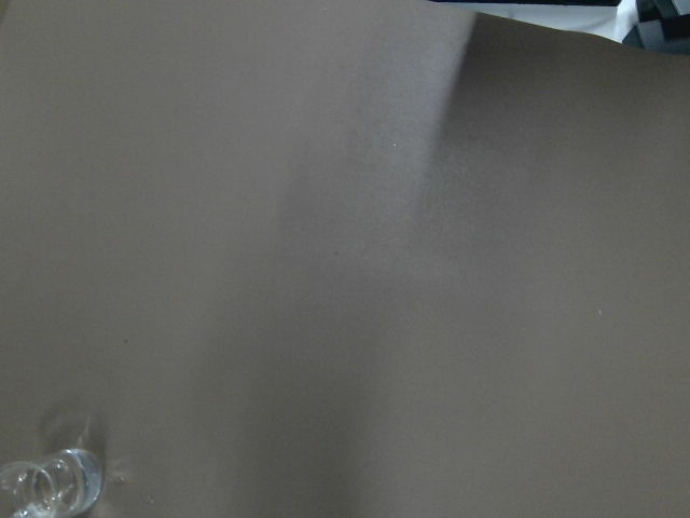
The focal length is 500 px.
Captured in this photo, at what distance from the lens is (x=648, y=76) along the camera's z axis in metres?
0.413

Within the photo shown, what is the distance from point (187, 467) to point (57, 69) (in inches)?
13.64

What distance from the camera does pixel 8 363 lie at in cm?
37.8

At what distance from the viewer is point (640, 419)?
0.359m

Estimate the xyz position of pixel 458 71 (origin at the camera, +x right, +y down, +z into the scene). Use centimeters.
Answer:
(9.4, -15.5, 41.8)

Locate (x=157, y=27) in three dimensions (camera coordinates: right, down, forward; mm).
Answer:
(-164, -200, 432)

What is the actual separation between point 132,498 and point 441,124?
0.368 metres

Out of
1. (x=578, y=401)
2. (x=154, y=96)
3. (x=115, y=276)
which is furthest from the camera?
(x=154, y=96)

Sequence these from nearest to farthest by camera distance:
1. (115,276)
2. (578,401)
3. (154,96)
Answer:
(578,401), (115,276), (154,96)

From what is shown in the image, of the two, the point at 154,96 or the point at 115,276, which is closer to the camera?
the point at 115,276

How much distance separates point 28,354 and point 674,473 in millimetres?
481

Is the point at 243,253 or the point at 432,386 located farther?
the point at 243,253

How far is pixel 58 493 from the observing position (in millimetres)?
355

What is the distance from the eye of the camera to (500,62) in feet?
1.374

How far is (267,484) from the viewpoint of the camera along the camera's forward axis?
0.356 meters

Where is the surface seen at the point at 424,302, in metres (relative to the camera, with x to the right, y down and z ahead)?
(0.059, 0.034, 0.379)

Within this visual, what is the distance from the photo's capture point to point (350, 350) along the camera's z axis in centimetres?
37.3

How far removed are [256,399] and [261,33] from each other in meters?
0.304

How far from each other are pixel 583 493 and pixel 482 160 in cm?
25.6

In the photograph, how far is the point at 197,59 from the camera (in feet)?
1.396

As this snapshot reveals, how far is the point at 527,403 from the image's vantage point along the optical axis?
0.363 meters

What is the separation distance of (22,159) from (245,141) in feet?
0.609

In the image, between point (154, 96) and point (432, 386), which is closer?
point (432, 386)
